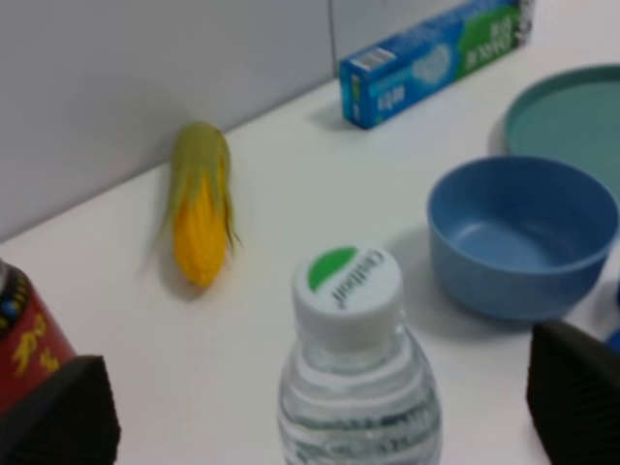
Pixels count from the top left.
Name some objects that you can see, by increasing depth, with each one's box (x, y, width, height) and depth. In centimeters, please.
- red can: [0, 262, 76, 153], 26.9 cm
- blue bowl: [428, 156, 192, 166], 39.8 cm
- yellow corn cob: [163, 123, 72, 165], 39.9 cm
- green plate: [505, 66, 115, 133], 50.7 cm
- blue toothpaste box: [340, 0, 195, 129], 51.3 cm

